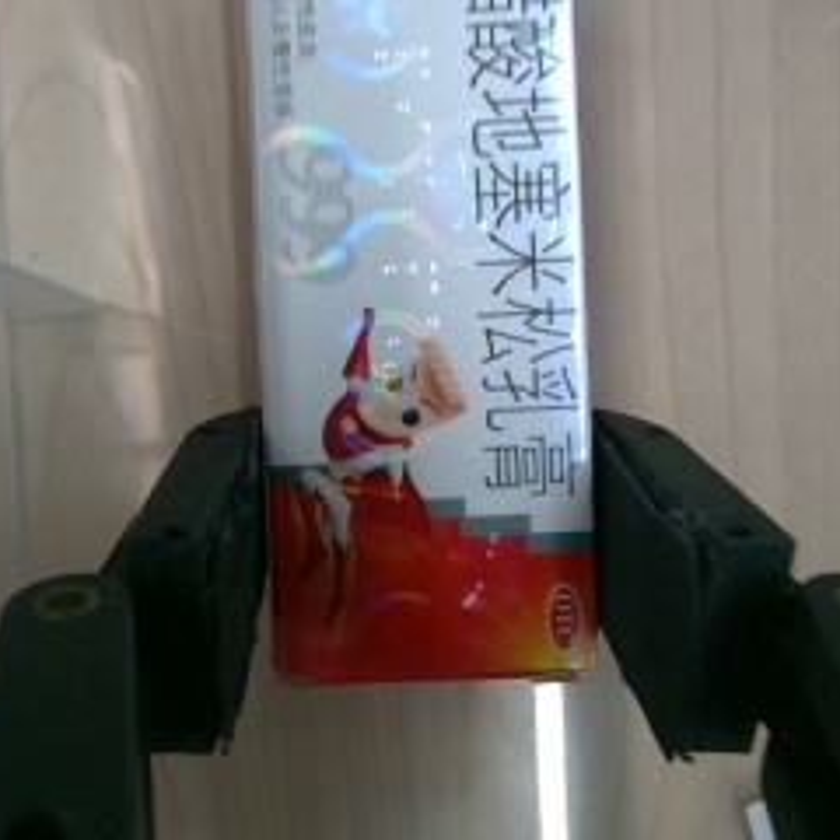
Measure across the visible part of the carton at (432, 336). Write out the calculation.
Actual span ≈ 3.6 cm
Endpoints: (264, 344), (582, 330)
Apparent span = √((582 - 264)² + (344 - 330)²) = 318 px
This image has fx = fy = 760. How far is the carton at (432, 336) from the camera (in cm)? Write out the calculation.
Depth = focal length × actual span / apparent span = 760 × 3.6 / 318 = 8.6 cm
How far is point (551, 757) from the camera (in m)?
0.121
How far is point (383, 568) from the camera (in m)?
0.079
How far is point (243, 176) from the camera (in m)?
0.118
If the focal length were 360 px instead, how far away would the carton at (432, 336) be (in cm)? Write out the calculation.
Depth = focal length × actual span / apparent span = 360 × 3.6 / 318 = 4.1 cm
